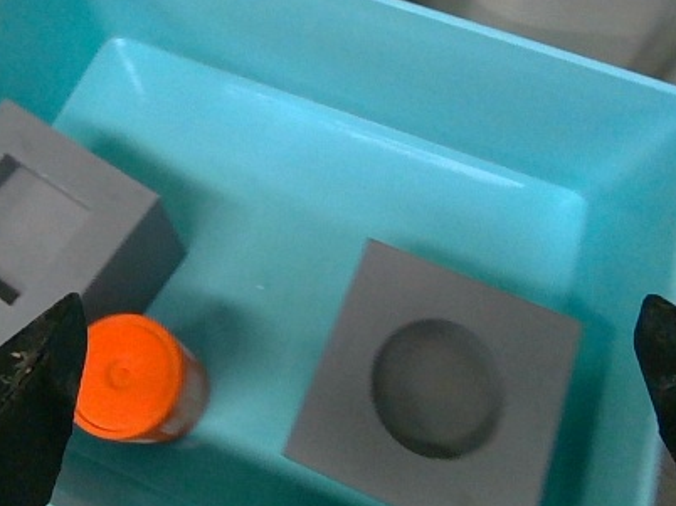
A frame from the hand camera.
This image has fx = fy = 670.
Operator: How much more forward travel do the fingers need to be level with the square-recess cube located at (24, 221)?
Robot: 6 in in the pointing direction.
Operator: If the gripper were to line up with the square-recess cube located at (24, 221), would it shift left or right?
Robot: Left for the square-recess cube located at (24, 221).
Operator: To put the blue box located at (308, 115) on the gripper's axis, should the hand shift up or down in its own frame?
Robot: In the gripper's frame, pointing straight at the blue box located at (308, 115) requires the gripper to move down.
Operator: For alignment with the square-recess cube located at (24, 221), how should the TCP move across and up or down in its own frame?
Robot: Move the gripper 5 in left and 4 in down.
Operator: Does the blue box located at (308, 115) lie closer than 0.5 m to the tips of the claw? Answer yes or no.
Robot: Yes
